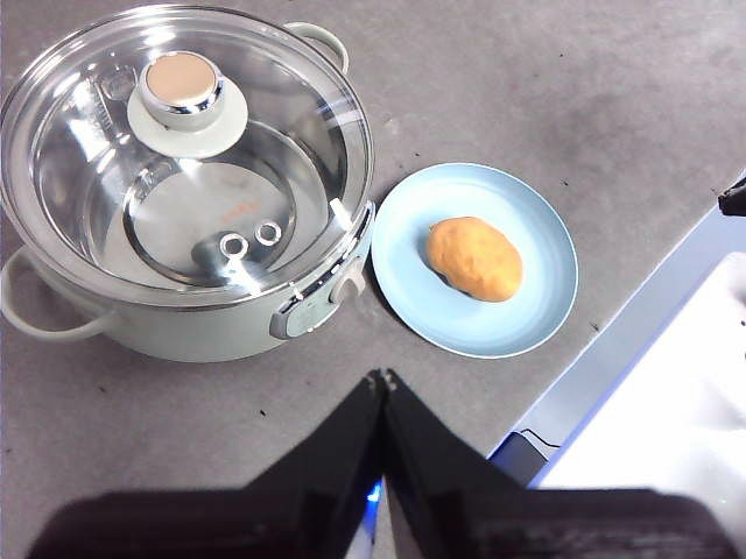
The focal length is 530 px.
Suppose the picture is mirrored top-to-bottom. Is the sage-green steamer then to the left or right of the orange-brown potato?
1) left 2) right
1) left
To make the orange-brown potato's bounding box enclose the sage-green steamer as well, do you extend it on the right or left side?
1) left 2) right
1) left
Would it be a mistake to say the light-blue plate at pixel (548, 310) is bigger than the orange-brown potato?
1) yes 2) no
2) no
